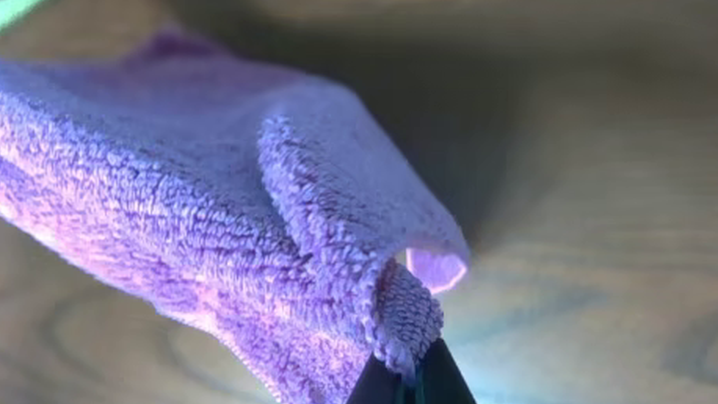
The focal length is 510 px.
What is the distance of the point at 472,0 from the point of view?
30.7 centimetres

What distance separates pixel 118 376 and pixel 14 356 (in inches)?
4.26

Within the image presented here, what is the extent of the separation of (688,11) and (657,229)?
0.120 metres

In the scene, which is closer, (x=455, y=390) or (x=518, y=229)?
(x=455, y=390)

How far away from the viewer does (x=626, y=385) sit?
25.4 centimetres

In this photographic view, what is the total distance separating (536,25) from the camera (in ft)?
0.952

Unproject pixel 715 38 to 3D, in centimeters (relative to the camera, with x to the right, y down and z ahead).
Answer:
(19.0, -8.7, 25.2)

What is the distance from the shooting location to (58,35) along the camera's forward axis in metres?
0.448

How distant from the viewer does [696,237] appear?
247 millimetres

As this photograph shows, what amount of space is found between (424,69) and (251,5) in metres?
0.144

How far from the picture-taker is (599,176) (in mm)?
269

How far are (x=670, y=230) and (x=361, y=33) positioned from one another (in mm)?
221

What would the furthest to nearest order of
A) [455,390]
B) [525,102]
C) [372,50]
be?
[372,50] → [525,102] → [455,390]

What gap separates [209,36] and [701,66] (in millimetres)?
325

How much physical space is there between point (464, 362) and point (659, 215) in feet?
0.438

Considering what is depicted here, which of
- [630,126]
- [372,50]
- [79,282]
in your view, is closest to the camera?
[630,126]

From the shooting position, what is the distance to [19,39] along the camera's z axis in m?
0.467

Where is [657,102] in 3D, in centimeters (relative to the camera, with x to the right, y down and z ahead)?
(16.2, -5.4, 26.1)

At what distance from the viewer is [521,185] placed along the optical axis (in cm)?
28.5

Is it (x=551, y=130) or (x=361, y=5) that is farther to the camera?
(x=361, y=5)

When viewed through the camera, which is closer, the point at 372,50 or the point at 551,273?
the point at 551,273

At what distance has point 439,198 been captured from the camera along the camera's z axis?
303 millimetres

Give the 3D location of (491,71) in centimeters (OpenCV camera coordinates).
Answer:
(8.0, -7.9, 29.8)
